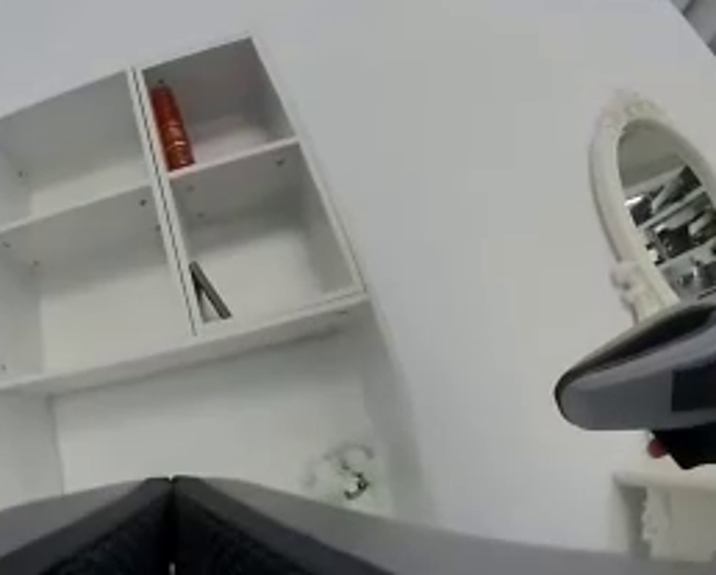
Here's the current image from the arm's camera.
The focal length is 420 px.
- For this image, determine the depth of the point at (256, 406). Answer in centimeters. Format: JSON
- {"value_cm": 85.2}
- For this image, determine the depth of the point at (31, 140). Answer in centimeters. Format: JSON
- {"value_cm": 76.4}
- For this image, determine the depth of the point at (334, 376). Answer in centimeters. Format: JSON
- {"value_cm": 90.2}
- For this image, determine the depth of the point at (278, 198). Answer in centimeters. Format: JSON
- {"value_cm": 94.2}
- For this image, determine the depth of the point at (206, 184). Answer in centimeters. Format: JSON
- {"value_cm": 77.0}
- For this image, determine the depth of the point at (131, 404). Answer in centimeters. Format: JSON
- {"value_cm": 79.5}
